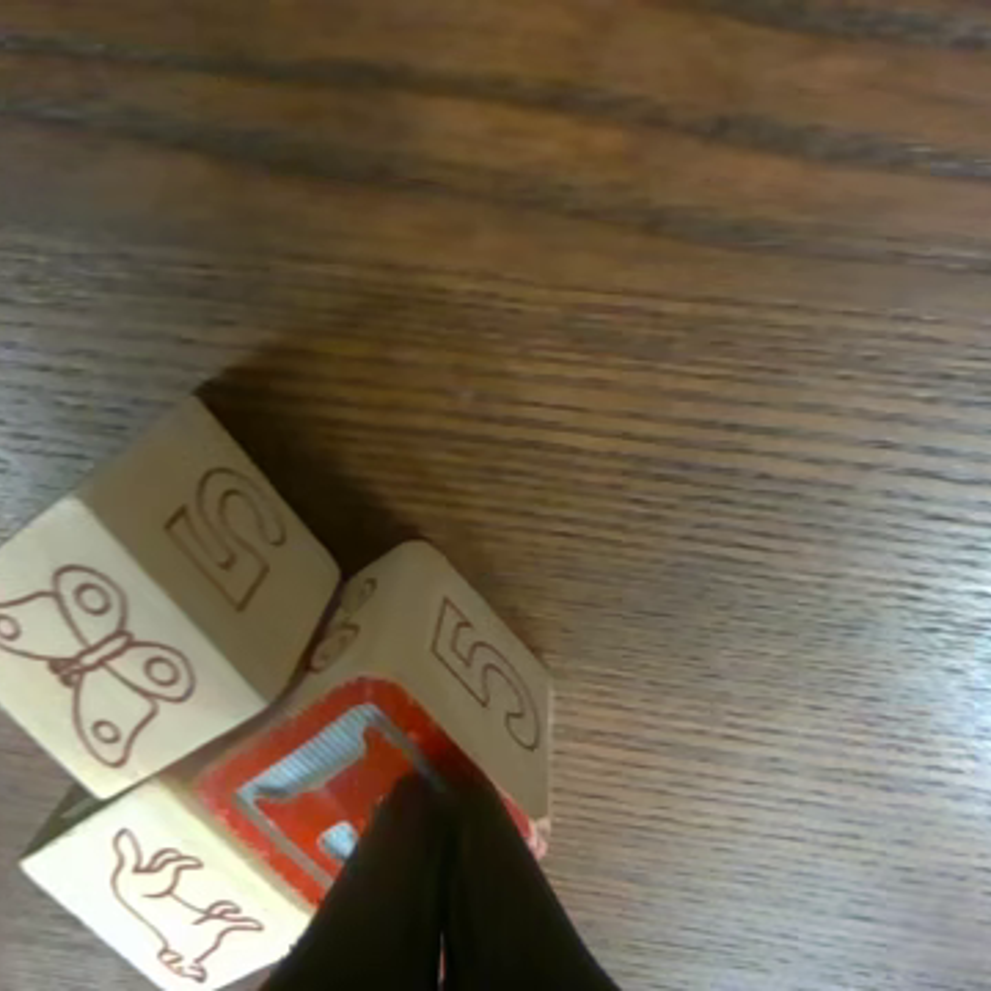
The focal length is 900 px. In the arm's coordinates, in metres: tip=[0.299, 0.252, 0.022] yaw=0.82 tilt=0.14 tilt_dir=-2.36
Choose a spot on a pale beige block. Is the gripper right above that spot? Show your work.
Pale beige block: pixel (419, 634)
Going straight down, the gripper lands at: (469, 650)
Offset right in the image ≈ -0.004 m
Offset up in the image ≈ 0.014 m
Image right, in the arm's axes = (cos(yaw), sin(yaw)) = (cos(0.82), sin(0.82)) = (0.682, 0.731)
Image up, in the arm's axes = (-sin(yaw), cos(yaw)) = (-0.731, 0.682)
Move = offset right × image right + offset up × image up = -0.004 × (0.682, 0.731) + 0.014 × (-0.731, 0.682) = (-0.013, 0.007) m
New position = tip + move = (0.299, 0.252) + (-0.013, 0.007) = (0.286, 0.259) m
Distance to move = √((-0.013)² + 0.007²) = 0.015 m
Lined up (within 0.02 m)? 0.015 < 0.02, so yes
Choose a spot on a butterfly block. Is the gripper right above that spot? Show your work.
Butterfly block: pixel (125, 623)
Going straight down, the gripper lands at: (469, 650)
Offset right in the image ≈ -0.032 m
Offset up in the image ≈ 0.021 m
Image right, in the arm's axes = (cos(yaw), sin(yaw)) = (cos(0.82), sin(0.82)) = (0.682, 0.731)
Image up, in the arm's axes = (-sin(yaw), cos(yaw)) = (-0.731, 0.682)
Move = offset right × image right + offset up × image up = -0.032 × (0.682, 0.731) + 0.021 × (-0.731, 0.682) = (-0.037, -0.009) m
New position = tip + move = (0.299, 0.252) + (-0.037, -0.009) = (0.262, 0.243) m
Distance to move = √((-0.037)² + (-0.009)²) = 0.038 m
Lined up (within 0.02 m)? 0.038 ≥ 0.02, so no
